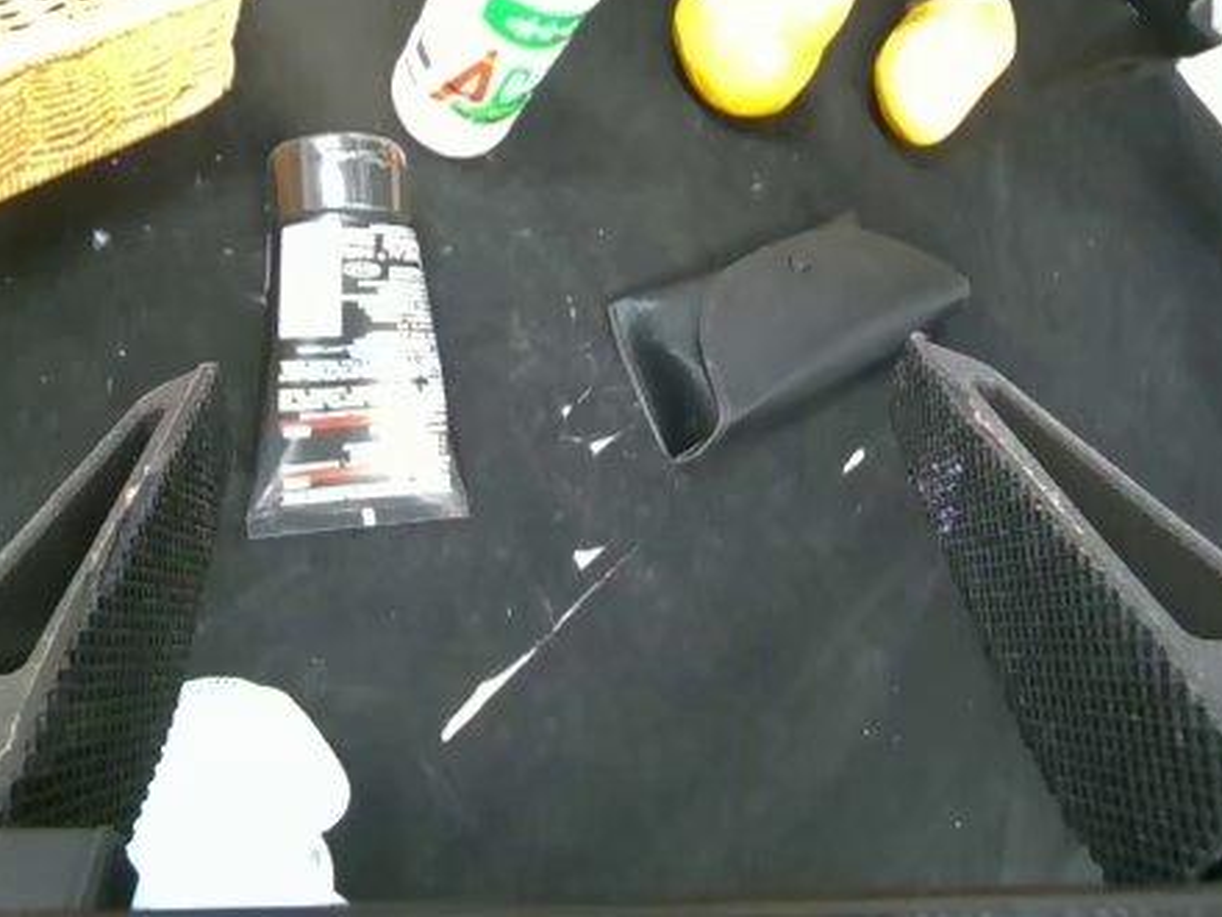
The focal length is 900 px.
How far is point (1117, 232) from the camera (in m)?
0.539
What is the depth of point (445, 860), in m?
0.275
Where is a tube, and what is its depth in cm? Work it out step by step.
Position in the image: (356, 359)
Edge pixels: (318, 134), (359, 527)
Apparent span = √((359 - 318)² + (527 - 134)²) = 395 px
Physical span ≈ 12.9 cm
Depth = focal length × physical span / apparent span = 900 × 12.9 / 395 = 29.4 cm
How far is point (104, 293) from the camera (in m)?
0.293
